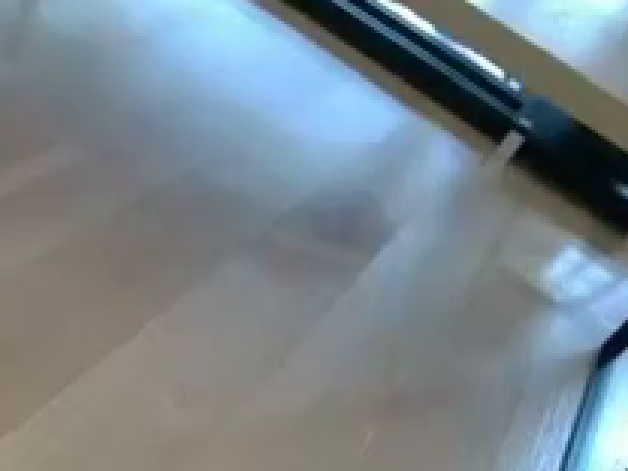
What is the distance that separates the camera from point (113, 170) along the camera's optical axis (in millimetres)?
448

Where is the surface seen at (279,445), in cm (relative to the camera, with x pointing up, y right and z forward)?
(-7.6, -1.3, 35.5)

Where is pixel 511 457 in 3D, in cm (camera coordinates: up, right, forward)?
(-9.4, 8.1, 43.4)

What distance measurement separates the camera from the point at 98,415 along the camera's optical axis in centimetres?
31.6

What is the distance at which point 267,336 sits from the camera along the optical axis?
0.407 metres

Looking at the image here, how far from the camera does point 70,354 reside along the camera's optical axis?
332 millimetres

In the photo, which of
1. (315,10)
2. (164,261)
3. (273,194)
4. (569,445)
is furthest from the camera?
(315,10)

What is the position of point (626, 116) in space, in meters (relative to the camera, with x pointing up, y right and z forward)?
(0.035, 0.093, 0.339)

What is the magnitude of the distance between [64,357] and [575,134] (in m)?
0.533

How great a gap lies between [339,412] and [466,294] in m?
0.162

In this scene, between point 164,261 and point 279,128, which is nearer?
point 164,261

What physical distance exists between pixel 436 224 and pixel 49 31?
9.53 inches

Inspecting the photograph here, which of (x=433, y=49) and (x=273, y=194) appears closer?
(x=273, y=194)

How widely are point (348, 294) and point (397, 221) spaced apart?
4.09 inches

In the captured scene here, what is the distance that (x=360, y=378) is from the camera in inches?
16.52

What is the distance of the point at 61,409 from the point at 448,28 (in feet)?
0.582

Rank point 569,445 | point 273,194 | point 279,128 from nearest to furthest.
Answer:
1. point 569,445
2. point 273,194
3. point 279,128

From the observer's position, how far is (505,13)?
1.168 feet

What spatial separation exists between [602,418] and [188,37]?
1.072ft

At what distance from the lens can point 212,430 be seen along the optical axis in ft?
1.125

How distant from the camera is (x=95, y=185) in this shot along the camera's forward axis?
0.430 meters

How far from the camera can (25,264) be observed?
35.9 centimetres

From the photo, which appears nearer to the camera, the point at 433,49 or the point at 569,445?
the point at 569,445
